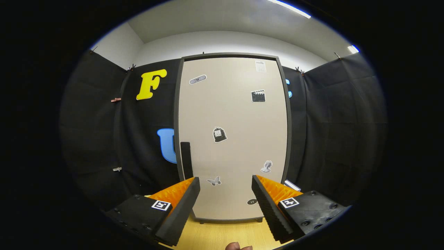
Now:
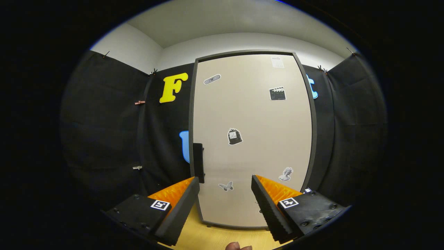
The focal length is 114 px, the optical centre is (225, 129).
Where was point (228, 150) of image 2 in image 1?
[214, 147]
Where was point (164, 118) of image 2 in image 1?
[141, 116]
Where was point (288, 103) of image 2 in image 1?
[267, 104]
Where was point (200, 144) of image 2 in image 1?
[188, 143]
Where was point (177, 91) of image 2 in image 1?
[154, 87]
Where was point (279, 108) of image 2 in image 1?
[259, 109]
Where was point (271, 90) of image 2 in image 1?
[253, 92]
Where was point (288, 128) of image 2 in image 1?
[267, 127]
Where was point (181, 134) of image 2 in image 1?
[159, 131]
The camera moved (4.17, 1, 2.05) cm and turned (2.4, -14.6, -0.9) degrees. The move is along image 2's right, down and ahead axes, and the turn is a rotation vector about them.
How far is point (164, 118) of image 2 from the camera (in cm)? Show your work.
Same point in image 1: (141, 116)
Lens distortion: too large to triangulate
Estimated depth ≈ 82.3 cm
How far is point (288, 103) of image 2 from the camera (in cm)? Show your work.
Same point in image 1: (267, 104)
Lens distortion: too large to triangulate
Estimated depth ≈ 26.6 cm
